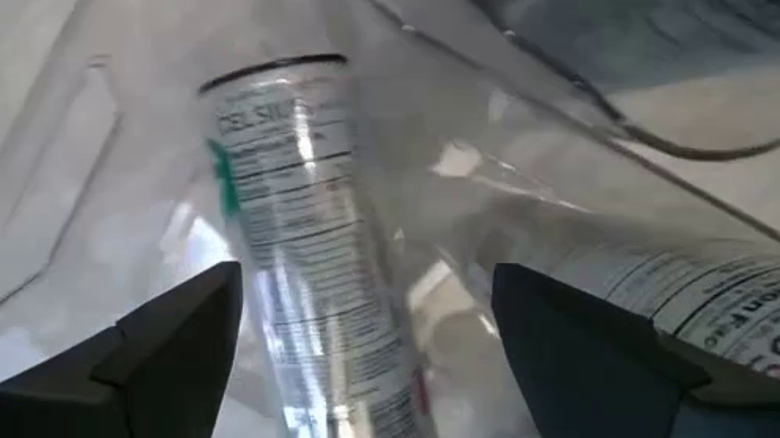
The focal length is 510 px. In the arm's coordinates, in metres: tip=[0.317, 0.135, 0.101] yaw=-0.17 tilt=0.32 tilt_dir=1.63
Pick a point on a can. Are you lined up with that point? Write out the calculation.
Can: at (323, 309)
Where the gripper would land: (374, 249)
Error right in the picture: about -0.016 m
Error up in the picture: about -0.018 m
Picture right, in the arm's axes = (cos(yaw), sin(yaw)) = (cos(-0.17), sin(-0.17)) = (0.986, -0.169)
Picture up, in the arm's axes = (-sin(yaw), cos(yaw)) = (0.169, 0.986)
Move = error right * picture right + error up * picture up = -0.016 * (0.986, -0.169) + (-0.018) * (0.169, 0.986) = (-0.019, -0.015) m
Goal = tip + move = (0.317, 0.135) + (-0.019, -0.015) = (0.298, 0.120) m
Length of the move = sqrt((-0.019)^2 + (-0.015)^2) = 0.024 m
Lined up (within 0.02 m)? 0.024 >= 0.02, so no
